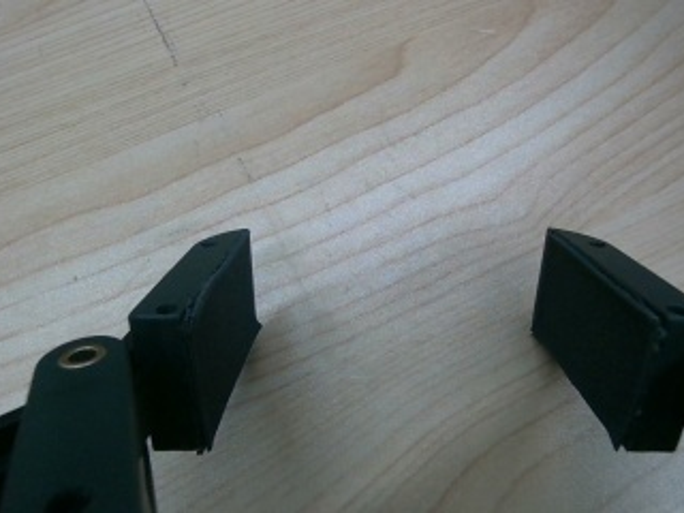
Between the spot at pixel x=56, y=298 and the spot at pixel x=251, y=298, the greater distance from the camera belongs to the spot at pixel x=56, y=298.
Looking at the spot at pixel x=509, y=366 and the spot at pixel x=176, y=321, the camera sits closer to the spot at pixel x=176, y=321.
The spot at pixel x=343, y=405 and the spot at pixel x=392, y=90 differ in depth, and the closer of them is the spot at pixel x=343, y=405.
From the lens, the spot at pixel x=569, y=242 is about 84 millimetres away.
Measured in 3D, the distance from the spot at pixel x=343, y=405 to the spot at pixel x=56, y=298 is 78 millimetres.
